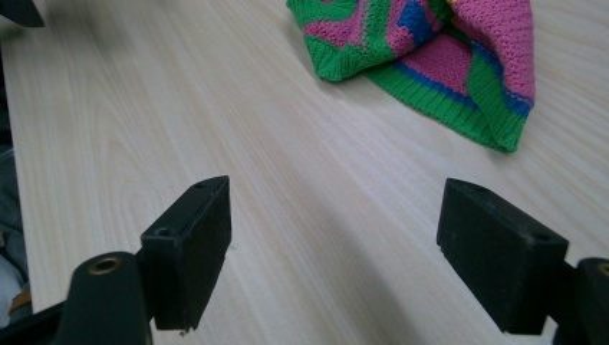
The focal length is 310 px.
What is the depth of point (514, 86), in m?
0.151
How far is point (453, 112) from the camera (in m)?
0.178
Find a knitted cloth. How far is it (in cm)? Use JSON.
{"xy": [443, 51], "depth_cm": 19.7}
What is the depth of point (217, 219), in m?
0.085
